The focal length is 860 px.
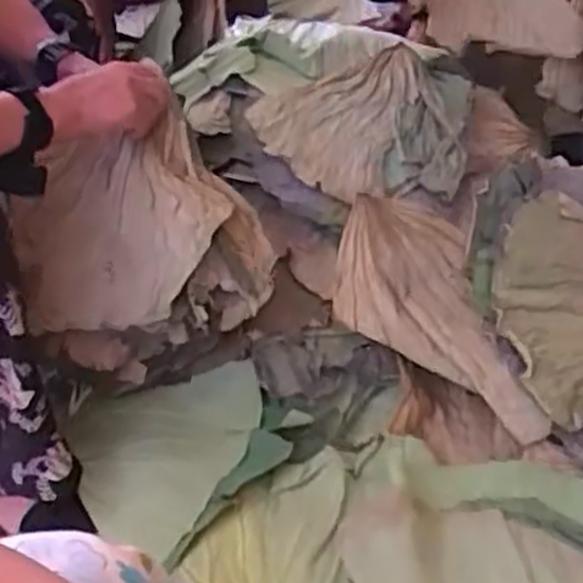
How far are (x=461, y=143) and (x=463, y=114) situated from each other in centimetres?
9.9

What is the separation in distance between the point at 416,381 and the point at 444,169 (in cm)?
25.4

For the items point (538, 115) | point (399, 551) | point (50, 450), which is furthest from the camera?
point (538, 115)

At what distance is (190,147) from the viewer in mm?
936

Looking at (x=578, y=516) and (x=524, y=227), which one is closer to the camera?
(x=578, y=516)

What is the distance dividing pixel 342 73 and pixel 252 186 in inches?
8.70

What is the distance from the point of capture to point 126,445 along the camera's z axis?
38.26 inches

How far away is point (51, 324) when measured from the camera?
89.9cm

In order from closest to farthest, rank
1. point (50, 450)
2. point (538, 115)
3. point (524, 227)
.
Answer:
point (50, 450) → point (524, 227) → point (538, 115)

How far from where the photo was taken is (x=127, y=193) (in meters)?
0.917

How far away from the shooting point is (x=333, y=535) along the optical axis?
0.830m

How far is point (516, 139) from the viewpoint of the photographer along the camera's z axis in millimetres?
1172

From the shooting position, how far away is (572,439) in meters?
0.851

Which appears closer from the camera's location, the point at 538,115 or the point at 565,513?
the point at 565,513

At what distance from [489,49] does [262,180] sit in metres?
0.366

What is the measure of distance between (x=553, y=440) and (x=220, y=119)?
1.785 ft

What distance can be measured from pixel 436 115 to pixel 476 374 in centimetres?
36.7

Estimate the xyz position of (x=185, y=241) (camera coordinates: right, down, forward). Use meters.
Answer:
(-0.112, -0.053, 0.903)

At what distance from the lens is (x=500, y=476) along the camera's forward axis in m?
0.858

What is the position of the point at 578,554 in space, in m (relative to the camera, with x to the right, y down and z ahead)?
(0.260, 0.236, 0.795)

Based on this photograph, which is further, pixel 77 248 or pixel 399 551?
pixel 77 248

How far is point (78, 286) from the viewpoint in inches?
35.59

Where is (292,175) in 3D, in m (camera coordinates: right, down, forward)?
(0.001, -0.136, 0.992)
